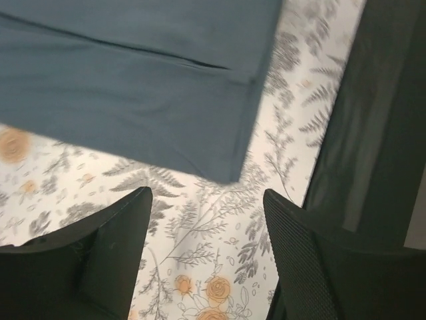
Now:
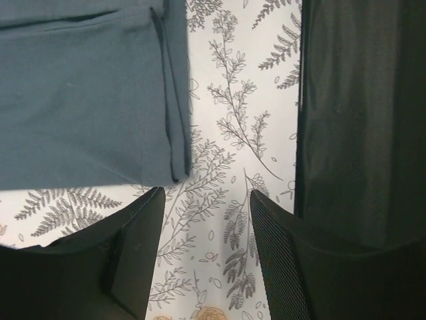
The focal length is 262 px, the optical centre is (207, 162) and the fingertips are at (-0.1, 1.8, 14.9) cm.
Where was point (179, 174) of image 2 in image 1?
[234, 178]
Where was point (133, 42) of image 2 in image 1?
[231, 89]
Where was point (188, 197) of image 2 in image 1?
[231, 195]
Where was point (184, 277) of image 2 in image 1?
[210, 251]
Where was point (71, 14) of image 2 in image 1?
[198, 60]
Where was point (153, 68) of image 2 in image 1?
[237, 108]
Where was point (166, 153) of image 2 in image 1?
[229, 162]
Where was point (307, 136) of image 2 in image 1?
[316, 180]
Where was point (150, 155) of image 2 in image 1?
[217, 160]
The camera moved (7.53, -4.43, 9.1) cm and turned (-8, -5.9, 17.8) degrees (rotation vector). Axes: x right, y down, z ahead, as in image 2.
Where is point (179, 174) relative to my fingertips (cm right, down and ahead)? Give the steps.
In image 1: (234, 178)
Lens distortion: small
With the camera's turn undone = (234, 178) rotated by (8, 5.9, -17.8) degrees = (259, 128)
Disparity in x = 259 - 179 = 80 px
Pixels from centre = 259 - 207 = 52 px
Depth = (focal length * move right - pixels from centre * move ahead) / disparity = (262 * 7.53 - 52 * 9.1) / 80 = (1972.86 - 473.2) / 80 = 1499.66 / 80 = 18.7 cm
Right of the camera = (x - centre x) * depth / focal length = (179 - 207) * 18.7 / 262 = -2.0 cm
Down from the camera = (y - centre y) * depth / focal length = (174 - 162) * 18.7 / 262 = 0.9 cm
Offset = (right, down, depth) - fingertips = (-2.0, 0.9, 18.7) - (-0.1, 1.8, 14.9) = (-1.9, -0.9, 3.8) cm
If I closed now, would that point be between the fingertips? no
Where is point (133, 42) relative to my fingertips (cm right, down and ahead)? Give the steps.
In image 1: (231, 89)
Lens distortion: small
With the camera's turn undone = (231, 89) rotated by (8, 5.9, -17.8) degrees = (229, 39)
Disparity in x = 229 - 133 = 96 px
Pixels from centre = 229 - 207 = 22 px
Depth = (focal length * move right - pixels from centre * move ahead) / disparity = (262 * 7.53 - 22 * 9.1) / 96 = (1972.86 - 200.2) / 96 = 1772.66 / 96 = 18.5 cm
Right of the camera = (x - centre x) * depth / focal length = (133 - 207) * 18.5 / 262 = -5.2 cm
Down from the camera = (y - centre y) * depth / focal length = (42 - 162) * 18.5 / 262 = -8.5 cm
Offset = (right, down, depth) - fingertips = (-5.2, -8.5, 18.5) - (-0.1, 1.8, 14.9) = (-5.1, -10.3, 3.6) cm
If I closed now, would that point be between the fingertips? no
